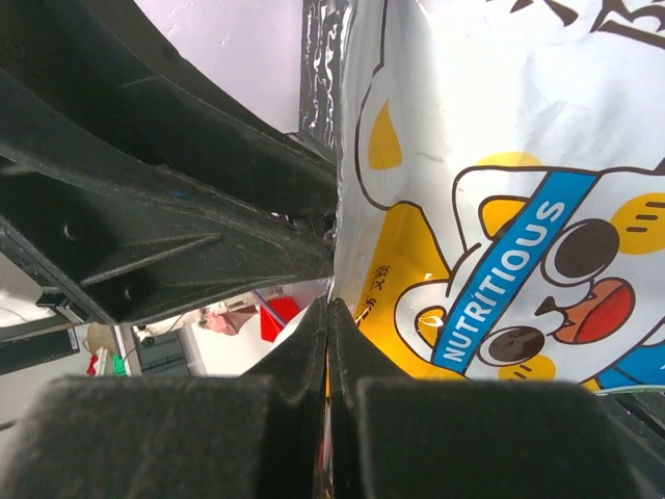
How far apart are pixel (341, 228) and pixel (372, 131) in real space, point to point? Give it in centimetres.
Roughly 3.0 cm.
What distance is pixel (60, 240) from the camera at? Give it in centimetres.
Its depth is about 12.4 cm.
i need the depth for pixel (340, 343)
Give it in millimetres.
About 98 mm from the camera.
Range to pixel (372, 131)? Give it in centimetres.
About 11.7 cm.
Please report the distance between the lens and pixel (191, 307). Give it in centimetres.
14.3 cm, roughly.
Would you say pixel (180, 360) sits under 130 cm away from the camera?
nope
